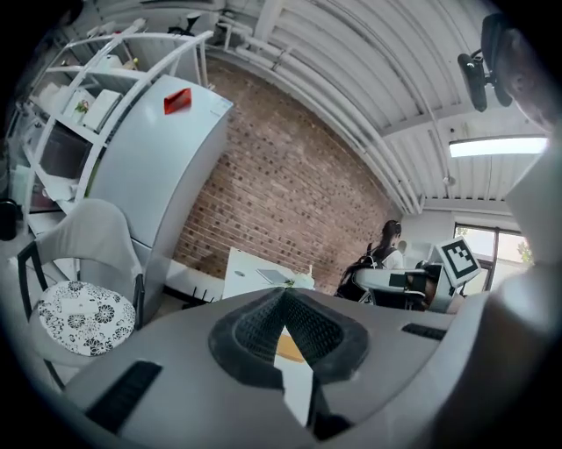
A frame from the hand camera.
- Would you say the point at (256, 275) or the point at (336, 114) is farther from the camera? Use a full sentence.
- Of the point at (256, 275) and the point at (336, 114), the one farther from the camera is the point at (336, 114).
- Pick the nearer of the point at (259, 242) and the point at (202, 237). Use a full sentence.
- In this photo, of the point at (259, 242) and the point at (202, 237), the one closer to the camera is the point at (202, 237).
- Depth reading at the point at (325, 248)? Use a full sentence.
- The camera's distance to the point at (325, 248) comes out to 168 cm.
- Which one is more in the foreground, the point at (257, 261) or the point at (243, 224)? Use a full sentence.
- Between the point at (243, 224) and the point at (257, 261), the nearer to the camera turns out to be the point at (257, 261).
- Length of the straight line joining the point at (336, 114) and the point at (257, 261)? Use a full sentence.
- The real-world distance between the point at (336, 114) and the point at (257, 261) is approximately 185 cm.
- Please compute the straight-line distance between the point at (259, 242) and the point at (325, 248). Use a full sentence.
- As the crow flies, the point at (259, 242) to the point at (325, 248) is 87 cm.
